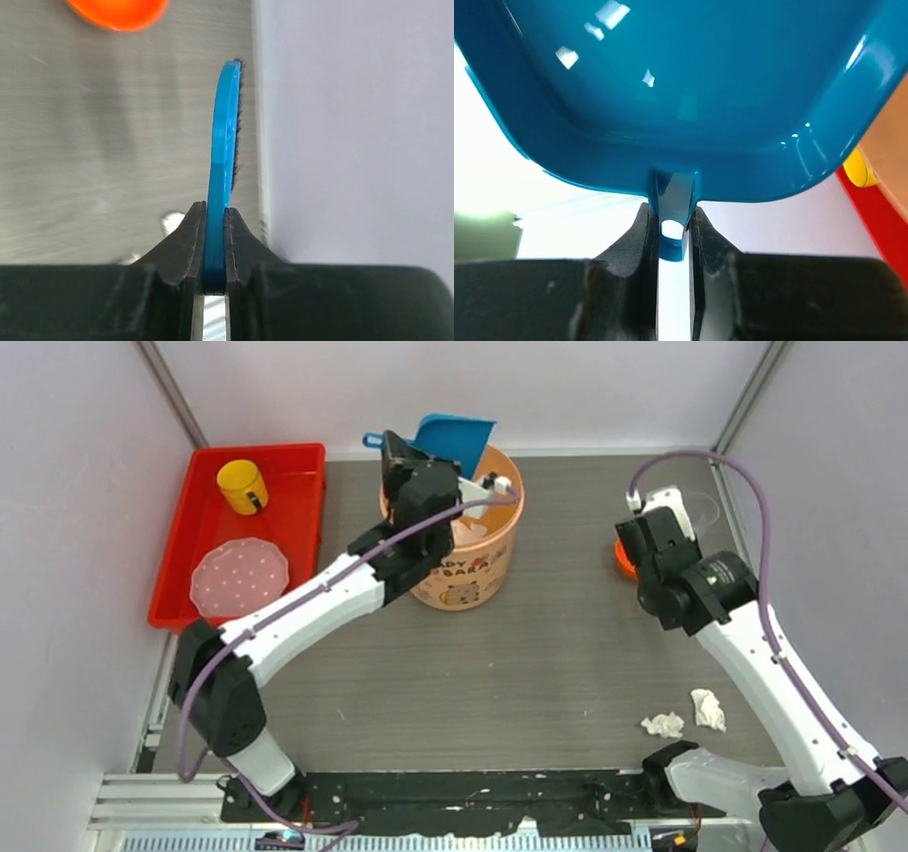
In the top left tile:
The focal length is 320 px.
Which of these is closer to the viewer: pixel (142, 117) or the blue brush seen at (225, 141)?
The blue brush seen at (225, 141) is nearer.
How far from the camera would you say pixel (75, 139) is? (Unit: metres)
Maybe 0.335 metres.
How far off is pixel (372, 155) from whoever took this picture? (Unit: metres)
Estimated at 0.383 metres.
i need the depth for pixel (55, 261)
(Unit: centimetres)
Roughly 33.6 centimetres from the viewpoint.
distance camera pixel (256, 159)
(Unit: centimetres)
47.8 centimetres.
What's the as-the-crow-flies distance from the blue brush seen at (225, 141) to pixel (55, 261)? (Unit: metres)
Around 0.293 metres.
